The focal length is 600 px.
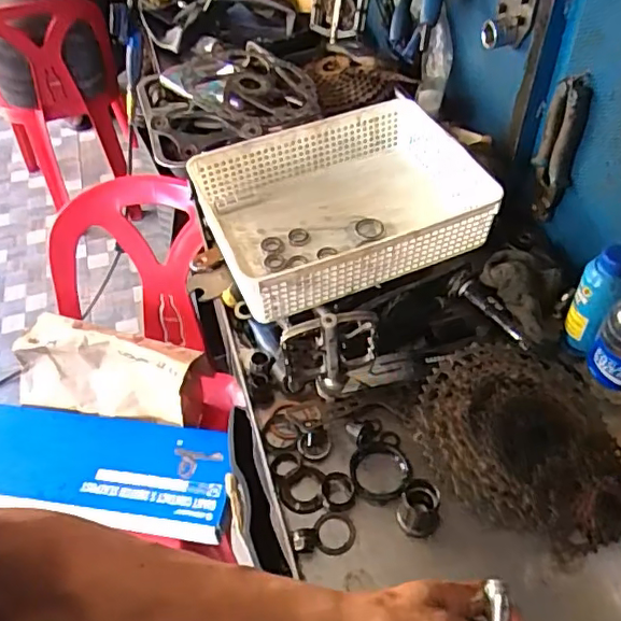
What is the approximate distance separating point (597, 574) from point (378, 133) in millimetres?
596

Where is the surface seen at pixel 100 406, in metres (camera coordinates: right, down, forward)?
(-0.374, 0.170, 1.104)

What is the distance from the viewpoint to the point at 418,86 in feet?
2.893

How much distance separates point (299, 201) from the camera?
0.825 meters

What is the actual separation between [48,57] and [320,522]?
5.464 feet

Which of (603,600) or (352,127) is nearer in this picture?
(603,600)

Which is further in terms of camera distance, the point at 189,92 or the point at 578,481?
the point at 189,92

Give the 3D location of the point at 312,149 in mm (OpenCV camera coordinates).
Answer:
(3, -226, 835)

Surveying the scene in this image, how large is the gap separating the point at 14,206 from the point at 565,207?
6.880 ft

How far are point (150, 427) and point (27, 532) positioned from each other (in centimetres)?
71.7

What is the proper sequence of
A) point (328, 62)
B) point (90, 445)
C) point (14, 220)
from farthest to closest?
point (14, 220)
point (90, 445)
point (328, 62)

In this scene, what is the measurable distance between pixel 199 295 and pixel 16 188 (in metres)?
1.884

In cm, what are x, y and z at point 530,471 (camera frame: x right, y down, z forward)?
(21.3, 15.5, 58.6)

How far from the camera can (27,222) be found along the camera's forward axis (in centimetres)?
218.9

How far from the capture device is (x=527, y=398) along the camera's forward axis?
2.146 ft

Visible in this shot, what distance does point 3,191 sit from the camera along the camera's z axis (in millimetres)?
2324

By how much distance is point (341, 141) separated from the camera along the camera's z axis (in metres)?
0.841

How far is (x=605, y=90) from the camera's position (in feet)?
1.994

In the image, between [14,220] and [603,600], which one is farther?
[14,220]

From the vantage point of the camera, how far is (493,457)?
1.952 feet

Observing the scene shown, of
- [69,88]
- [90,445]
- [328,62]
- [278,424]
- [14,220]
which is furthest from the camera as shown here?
[14,220]

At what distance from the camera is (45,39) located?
1.680m

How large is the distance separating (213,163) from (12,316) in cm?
137.3
